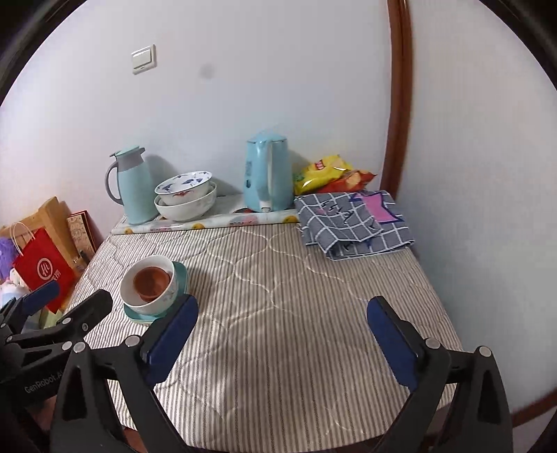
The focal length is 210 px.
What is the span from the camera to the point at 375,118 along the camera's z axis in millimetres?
591

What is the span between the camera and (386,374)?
10.12 inches

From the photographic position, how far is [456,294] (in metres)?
0.398

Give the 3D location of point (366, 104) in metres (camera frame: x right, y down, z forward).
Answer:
(0.273, -0.432, 0.562)

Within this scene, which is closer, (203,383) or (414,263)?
(203,383)

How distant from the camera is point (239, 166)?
664mm

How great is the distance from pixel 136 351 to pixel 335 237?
40.4 cm

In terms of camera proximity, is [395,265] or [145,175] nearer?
[395,265]

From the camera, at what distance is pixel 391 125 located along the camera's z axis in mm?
588

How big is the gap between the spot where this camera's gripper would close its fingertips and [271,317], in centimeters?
24.8

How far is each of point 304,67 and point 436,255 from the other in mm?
671

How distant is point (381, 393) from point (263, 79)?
0.776 metres

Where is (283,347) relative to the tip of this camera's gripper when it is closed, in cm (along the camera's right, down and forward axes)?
(0.0, 13.8, 18.0)

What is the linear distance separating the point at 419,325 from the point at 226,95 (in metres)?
0.755

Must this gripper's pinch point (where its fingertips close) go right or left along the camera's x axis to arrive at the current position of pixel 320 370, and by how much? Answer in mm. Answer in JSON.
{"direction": "right", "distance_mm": 56}

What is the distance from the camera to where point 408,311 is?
34.3 cm

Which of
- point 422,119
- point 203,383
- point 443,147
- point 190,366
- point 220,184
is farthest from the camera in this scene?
point 220,184

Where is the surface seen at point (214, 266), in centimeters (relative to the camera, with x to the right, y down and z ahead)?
(-15.0, 6.4, 44.9)

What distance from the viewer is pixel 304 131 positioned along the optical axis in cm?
61.4

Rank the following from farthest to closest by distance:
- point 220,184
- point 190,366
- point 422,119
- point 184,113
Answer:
point 220,184, point 184,113, point 422,119, point 190,366

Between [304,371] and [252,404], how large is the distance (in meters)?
0.094

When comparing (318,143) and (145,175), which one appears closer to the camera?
(145,175)

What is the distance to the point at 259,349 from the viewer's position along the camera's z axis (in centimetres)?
30.5

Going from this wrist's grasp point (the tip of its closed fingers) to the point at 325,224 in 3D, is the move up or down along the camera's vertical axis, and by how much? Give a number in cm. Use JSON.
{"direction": "up", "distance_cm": 6.4}

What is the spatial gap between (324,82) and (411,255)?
0.551 m

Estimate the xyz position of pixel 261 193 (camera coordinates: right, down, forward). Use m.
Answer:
(-0.052, -0.106, 0.507)

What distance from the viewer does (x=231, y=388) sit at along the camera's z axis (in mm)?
251
